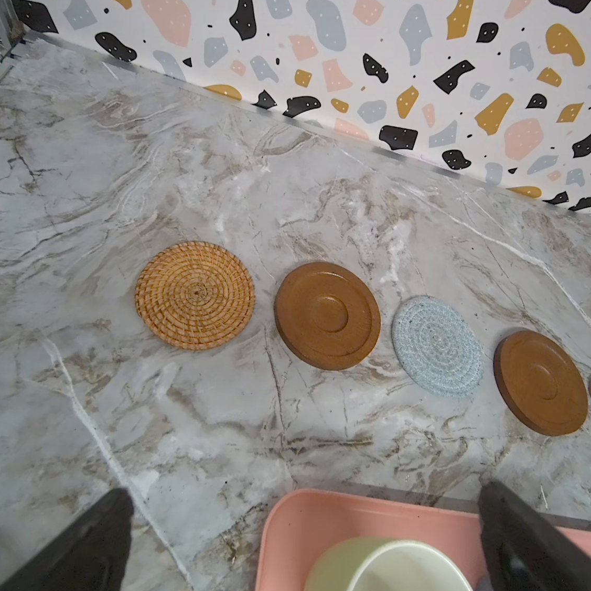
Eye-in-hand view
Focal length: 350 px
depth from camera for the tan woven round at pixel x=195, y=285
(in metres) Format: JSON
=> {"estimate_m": 0.334}
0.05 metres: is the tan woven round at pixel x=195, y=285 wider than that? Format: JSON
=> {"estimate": true}
